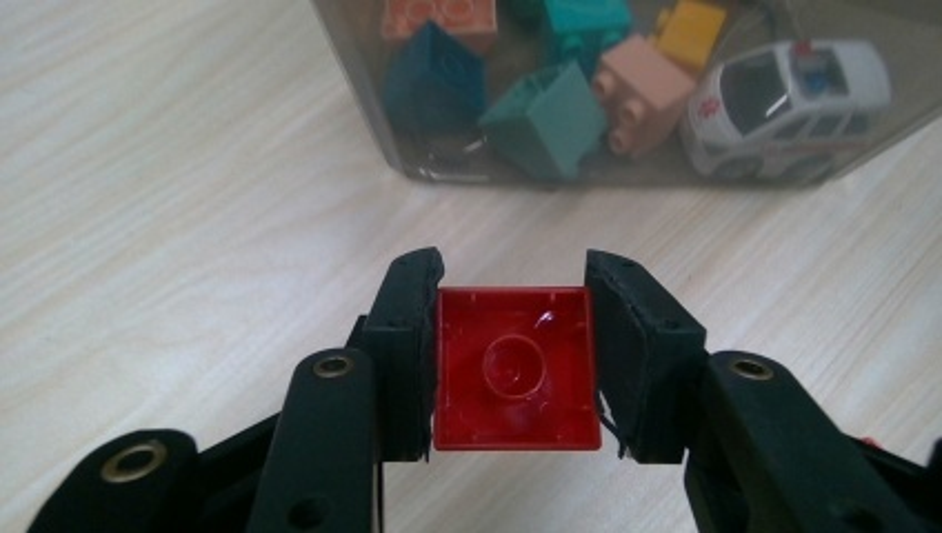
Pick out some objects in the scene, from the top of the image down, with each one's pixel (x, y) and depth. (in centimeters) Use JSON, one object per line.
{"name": "dark blue toy block", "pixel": [434, 83], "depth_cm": 14.3}
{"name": "white toy car", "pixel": [780, 109], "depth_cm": 16.7}
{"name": "teal toy block", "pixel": [549, 121], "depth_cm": 16.0}

